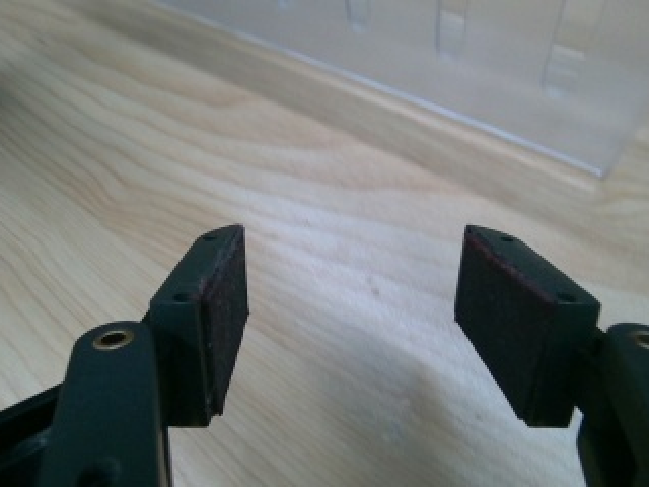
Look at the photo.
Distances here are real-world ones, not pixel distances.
**Work out how far the spot at pixel (455, 145) is from the spot at pixel (35, 78).**
20.8 cm.

**Work out how far the spot at pixel (104, 78) is from the spot at pixel (45, 175).**
6.3 cm.

**Work out how far the spot at pixel (465, 457) is from the spot at pixel (556, 138).**
11.8 cm.

**I want to know how far the spot at pixel (35, 78) is from the camera.**
22.0 cm.

**Say the depth of the spot at pixel (465, 457).**
11.8 cm.

**Which is farther from the spot the photo was taken from, the spot at pixel (353, 303) or the spot at pixel (556, 138)?**
The spot at pixel (556, 138).

**For this image, determine the depth of the spot at pixel (45, 175).**
18.4 cm.

